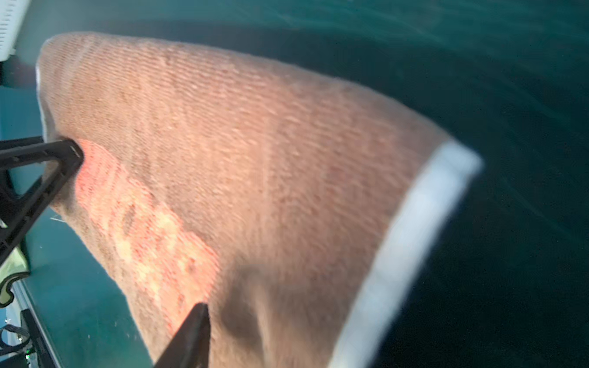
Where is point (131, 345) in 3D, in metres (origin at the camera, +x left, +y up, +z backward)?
(0.111, -0.101, -0.199)

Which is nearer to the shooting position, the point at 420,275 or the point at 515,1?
the point at 515,1

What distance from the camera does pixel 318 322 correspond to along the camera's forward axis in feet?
0.259

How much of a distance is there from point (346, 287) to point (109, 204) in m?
0.137

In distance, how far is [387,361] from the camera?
3.13 inches

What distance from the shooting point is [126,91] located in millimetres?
119

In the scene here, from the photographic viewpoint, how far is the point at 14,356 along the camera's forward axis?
1.241 ft

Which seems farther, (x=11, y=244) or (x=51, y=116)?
(x=51, y=116)

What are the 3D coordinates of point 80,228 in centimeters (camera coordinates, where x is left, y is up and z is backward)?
(14.3, -2.7, -18.6)

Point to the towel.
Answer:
(253, 158)

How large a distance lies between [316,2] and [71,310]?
0.340m

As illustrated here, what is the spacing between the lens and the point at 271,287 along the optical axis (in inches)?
3.43

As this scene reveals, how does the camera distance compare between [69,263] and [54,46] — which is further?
[69,263]

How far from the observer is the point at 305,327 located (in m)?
0.081

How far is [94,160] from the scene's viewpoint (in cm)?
15.9

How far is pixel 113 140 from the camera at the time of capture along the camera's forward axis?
5.41 inches

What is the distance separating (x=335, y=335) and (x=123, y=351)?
200mm

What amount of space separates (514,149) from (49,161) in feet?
0.709
